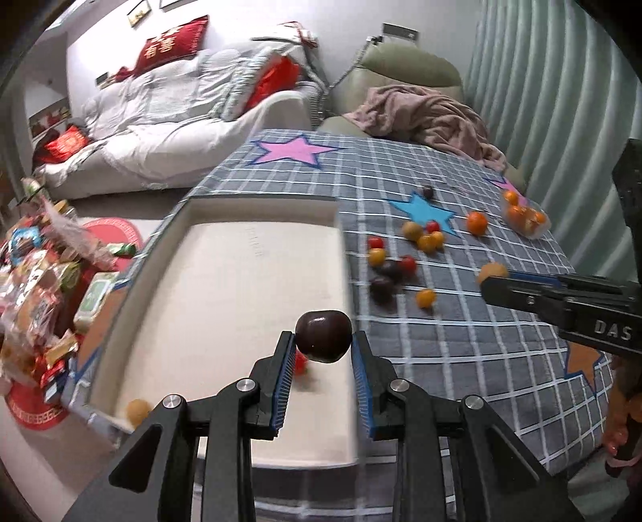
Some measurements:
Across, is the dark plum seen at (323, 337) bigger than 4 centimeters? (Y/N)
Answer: N
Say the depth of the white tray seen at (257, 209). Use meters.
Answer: 0.311 meters
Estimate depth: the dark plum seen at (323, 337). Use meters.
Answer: 0.111 meters
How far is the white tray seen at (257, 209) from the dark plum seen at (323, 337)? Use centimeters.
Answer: 24.7 centimeters
